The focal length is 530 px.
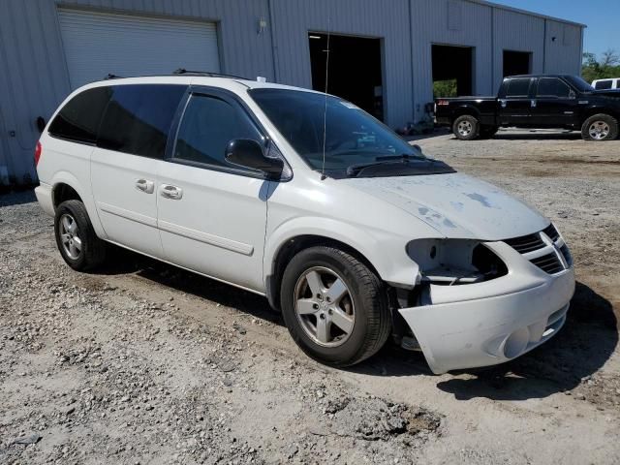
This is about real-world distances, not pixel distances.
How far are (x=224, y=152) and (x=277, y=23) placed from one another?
13.4 m

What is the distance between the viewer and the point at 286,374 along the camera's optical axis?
319 cm

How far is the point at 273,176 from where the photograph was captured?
3.36 m

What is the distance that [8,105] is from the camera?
10.5m

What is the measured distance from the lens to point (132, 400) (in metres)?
2.93

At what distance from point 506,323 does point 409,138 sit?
1862 centimetres

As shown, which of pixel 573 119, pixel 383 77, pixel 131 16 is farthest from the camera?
pixel 383 77

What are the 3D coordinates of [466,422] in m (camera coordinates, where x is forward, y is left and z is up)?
(2.70, -0.80, -0.97)

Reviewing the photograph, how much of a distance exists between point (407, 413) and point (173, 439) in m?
1.20

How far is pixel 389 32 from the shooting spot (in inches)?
813

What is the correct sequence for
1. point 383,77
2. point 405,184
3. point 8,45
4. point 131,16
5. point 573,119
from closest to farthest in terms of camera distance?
point 405,184 → point 8,45 → point 131,16 → point 573,119 → point 383,77

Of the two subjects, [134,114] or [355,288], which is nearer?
[355,288]

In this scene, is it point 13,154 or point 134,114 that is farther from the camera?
point 13,154

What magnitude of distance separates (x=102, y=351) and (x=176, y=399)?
88 centimetres

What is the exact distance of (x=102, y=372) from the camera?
324 centimetres

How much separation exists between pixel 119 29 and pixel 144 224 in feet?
31.3

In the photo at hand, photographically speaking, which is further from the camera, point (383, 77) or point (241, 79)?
point (383, 77)

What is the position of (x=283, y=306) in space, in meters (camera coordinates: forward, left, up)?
(3.35, 0.17, -0.47)

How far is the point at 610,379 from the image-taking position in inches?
120

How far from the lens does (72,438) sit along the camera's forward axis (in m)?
2.62

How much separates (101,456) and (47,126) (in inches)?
155

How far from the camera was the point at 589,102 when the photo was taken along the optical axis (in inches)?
594

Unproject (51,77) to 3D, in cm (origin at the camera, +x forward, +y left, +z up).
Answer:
(1093, 535, 320)
